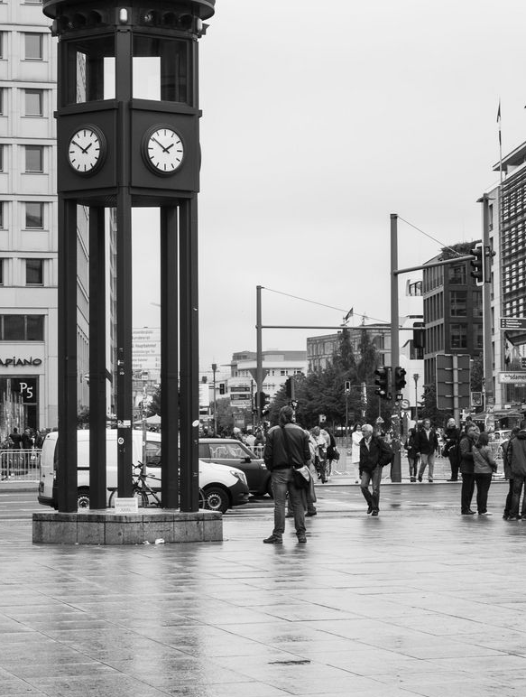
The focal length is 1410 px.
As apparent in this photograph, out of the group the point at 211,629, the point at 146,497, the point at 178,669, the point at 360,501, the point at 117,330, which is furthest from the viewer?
the point at 360,501

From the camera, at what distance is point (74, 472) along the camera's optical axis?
786 inches

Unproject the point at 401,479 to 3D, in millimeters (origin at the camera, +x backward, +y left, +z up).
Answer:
(-41610, -4058, -3858)

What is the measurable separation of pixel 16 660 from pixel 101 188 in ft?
35.0

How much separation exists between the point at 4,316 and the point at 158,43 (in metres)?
60.4

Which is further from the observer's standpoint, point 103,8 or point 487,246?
point 487,246

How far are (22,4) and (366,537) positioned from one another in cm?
6276

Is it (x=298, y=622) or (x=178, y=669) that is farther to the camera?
(x=298, y=622)

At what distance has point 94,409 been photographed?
66.1ft

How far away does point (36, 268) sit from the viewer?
79198mm

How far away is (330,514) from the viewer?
27.4 metres

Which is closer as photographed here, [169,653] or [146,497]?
[169,653]

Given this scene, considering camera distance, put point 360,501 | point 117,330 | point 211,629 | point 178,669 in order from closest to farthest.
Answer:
1. point 178,669
2. point 211,629
3. point 117,330
4. point 360,501

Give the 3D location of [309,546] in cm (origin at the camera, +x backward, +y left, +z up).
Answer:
(-1919, -62, -268)

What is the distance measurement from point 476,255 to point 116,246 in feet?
63.9

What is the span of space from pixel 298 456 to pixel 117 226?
402 cm

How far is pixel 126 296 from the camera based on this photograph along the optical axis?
19.6 metres

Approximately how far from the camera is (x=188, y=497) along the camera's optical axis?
1961 centimetres

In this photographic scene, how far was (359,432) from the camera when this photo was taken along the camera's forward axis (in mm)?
46516

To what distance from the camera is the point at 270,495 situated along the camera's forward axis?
112 ft

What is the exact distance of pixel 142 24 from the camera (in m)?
19.7

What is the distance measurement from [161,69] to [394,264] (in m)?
21.9

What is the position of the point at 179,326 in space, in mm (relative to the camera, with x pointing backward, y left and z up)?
(-20124, 1185, 316)
